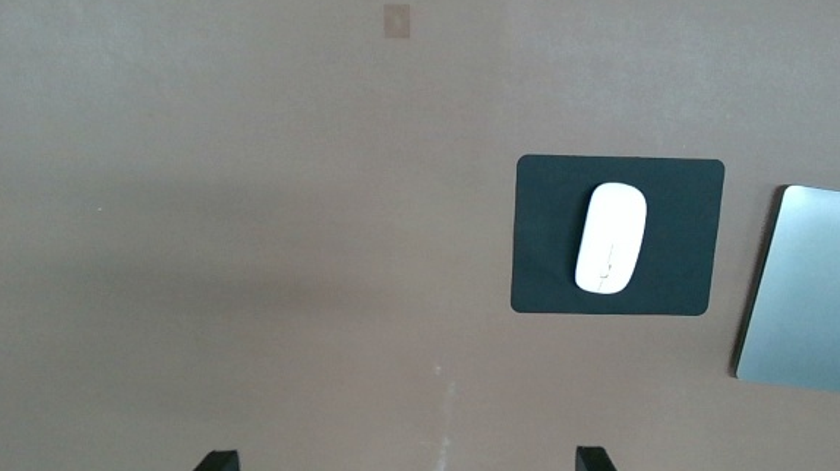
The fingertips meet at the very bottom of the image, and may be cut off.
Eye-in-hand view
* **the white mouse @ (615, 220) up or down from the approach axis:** up
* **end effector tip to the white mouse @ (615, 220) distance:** 43 centimetres
